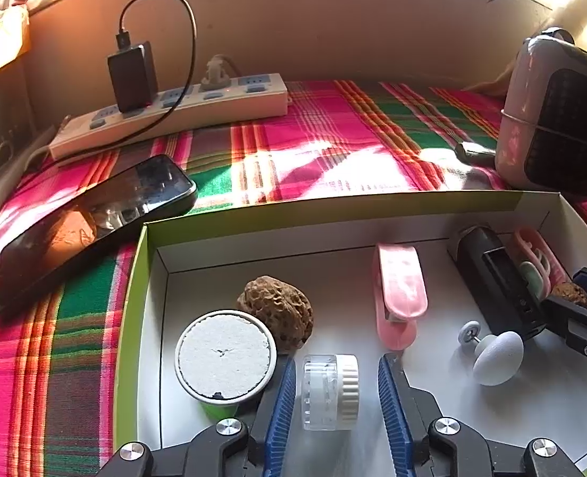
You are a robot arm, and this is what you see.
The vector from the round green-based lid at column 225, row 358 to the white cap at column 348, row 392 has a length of 4 centimetres.
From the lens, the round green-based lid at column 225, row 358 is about 10 centimetres away.
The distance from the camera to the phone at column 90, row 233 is 18 centimetres.
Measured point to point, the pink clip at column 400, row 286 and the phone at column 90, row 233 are 18 centimetres apart.
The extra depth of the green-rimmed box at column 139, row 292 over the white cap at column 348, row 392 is 3 centimetres.
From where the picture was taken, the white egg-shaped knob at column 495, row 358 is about 10 centimetres away.
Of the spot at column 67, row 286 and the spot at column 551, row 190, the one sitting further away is the spot at column 551, row 190.
